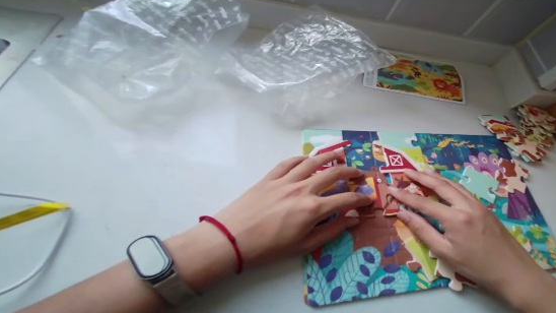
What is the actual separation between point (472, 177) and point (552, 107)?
26.3 centimetres

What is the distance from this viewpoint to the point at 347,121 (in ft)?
1.35

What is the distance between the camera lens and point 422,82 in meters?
0.46

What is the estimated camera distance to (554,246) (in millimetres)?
342

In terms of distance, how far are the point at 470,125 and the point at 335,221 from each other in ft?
0.96

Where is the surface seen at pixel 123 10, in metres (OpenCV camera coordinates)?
(-0.144, -0.187, 0.325)

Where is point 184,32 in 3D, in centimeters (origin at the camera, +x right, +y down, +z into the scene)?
(-9.0, -16.3, 32.5)

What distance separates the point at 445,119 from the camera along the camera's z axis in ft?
1.40

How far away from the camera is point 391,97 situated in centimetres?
43.9

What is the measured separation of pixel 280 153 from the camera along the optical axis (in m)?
0.37

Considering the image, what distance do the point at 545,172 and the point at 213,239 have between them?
0.45 m

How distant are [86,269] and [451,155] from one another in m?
0.40

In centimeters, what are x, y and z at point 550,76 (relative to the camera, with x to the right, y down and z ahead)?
(42.6, -16.1, 38.9)

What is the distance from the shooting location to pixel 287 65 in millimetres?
384

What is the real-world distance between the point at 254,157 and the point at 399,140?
18.6 centimetres

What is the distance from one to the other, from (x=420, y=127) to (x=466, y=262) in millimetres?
228

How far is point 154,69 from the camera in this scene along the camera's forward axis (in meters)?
0.37

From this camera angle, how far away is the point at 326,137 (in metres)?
0.39
